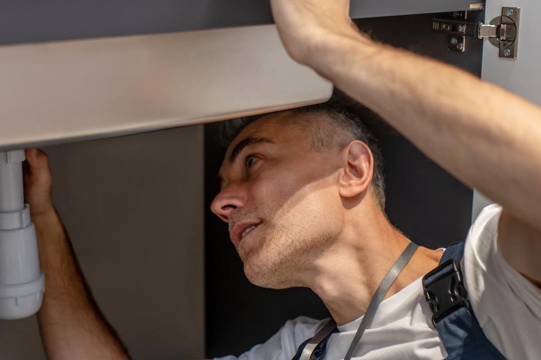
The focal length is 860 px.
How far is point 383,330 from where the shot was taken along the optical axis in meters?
1.13

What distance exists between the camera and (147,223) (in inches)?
64.7

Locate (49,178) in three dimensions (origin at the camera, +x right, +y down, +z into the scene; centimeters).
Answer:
(-34, 0, 129)

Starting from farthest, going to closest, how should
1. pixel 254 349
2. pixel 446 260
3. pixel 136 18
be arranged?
pixel 254 349, pixel 446 260, pixel 136 18

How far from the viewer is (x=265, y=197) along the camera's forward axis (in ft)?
3.95

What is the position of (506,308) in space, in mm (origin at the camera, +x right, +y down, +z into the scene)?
(263, 145, 987)

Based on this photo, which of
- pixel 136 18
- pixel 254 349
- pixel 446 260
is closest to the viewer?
pixel 136 18

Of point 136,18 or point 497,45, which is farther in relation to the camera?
point 497,45

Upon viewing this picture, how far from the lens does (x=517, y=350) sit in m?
1.00

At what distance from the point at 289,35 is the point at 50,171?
2.30ft

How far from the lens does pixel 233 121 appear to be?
1.44 metres

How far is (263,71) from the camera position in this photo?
0.92 metres

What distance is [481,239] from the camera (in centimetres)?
100

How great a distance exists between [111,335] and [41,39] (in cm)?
80

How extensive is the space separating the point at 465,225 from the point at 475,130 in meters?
0.48

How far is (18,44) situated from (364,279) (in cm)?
63

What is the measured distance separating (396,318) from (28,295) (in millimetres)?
488

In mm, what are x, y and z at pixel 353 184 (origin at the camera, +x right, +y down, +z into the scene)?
(115, 6, 1211)

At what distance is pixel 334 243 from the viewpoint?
120 cm

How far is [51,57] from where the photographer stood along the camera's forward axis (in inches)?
29.2

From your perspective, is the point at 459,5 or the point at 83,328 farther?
the point at 83,328

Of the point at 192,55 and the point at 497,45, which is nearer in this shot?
the point at 192,55

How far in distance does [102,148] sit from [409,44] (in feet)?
1.95
